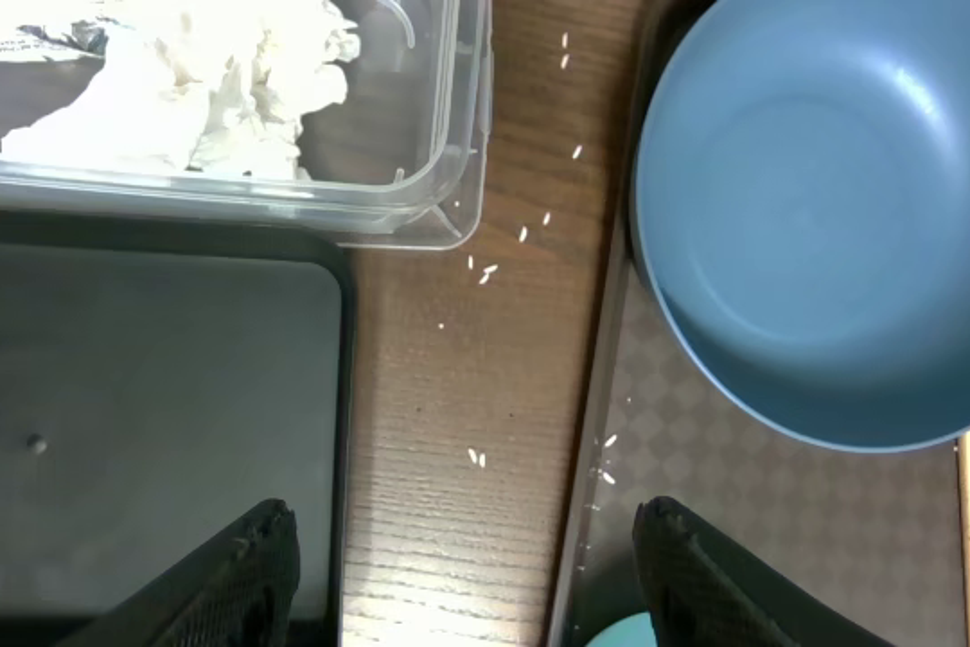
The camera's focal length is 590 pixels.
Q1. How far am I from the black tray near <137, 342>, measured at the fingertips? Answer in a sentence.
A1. From the end effector fingertips to the black tray near <137, 342> it is 20 centimeters.

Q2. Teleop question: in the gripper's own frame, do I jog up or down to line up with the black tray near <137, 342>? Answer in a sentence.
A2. For pointing at the black tray near <137, 342>, the required vertical shift in the gripper's own frame is down.

